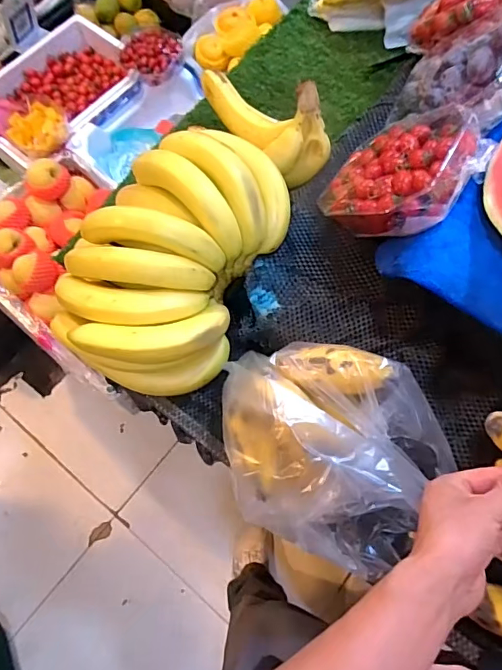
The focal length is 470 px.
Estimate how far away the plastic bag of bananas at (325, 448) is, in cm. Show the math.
Edge pixels: (348, 345), (349, 572)
Actual size: about 22.3 cm
Apparent size = sqrt((349 - 348)^2 + (572 - 345)^2) = 227 px
Distance = focal length * actual size / apparent size = 470 * 22.3 / 227 = 46.2 cm
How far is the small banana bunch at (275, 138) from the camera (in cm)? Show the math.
Edge pixels: (203, 70), (314, 176)
Actual size: about 18.8 cm
Apparent size = sqrt((314 - 203)^2 + (176 - 70)^2) = 153 px
Distance = focal length * actual size / apparent size = 470 * 18.8 / 153 = 57.8 cm
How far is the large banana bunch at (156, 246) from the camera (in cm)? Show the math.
Edge pixels: (230, 133), (114, 382)
Actual size: about 29.9 cm
Apparent size = sqrt((230 - 114)^2 + (382 - 133)^2) = 275 px
Distance = focal length * actual size / apparent size = 470 * 29.9 / 275 = 51.1 cm
